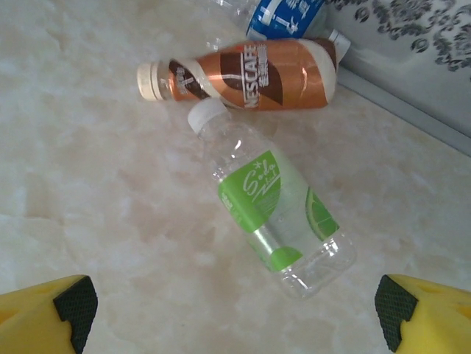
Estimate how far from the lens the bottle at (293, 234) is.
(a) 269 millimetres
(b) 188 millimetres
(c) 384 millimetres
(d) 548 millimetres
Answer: b
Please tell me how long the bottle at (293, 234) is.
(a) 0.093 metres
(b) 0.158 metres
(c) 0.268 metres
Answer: b
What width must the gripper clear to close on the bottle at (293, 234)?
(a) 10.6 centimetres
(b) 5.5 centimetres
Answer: b
